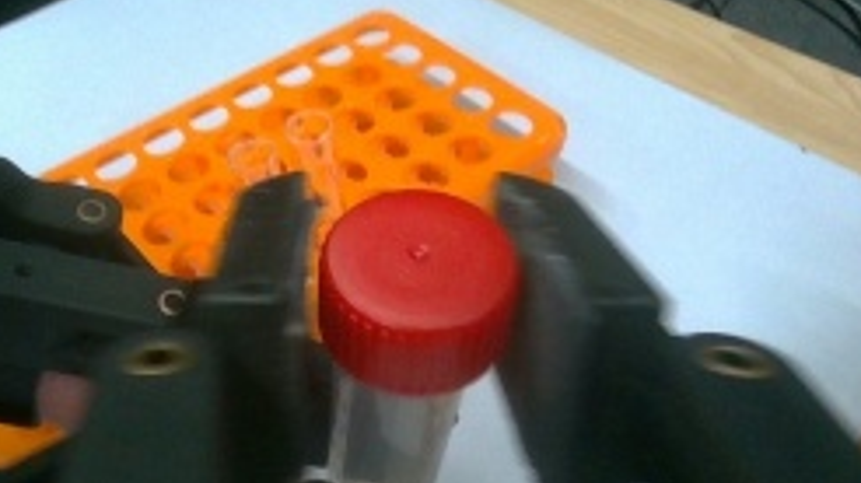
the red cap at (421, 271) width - 21 millimetres.
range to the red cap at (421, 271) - 81 millimetres.
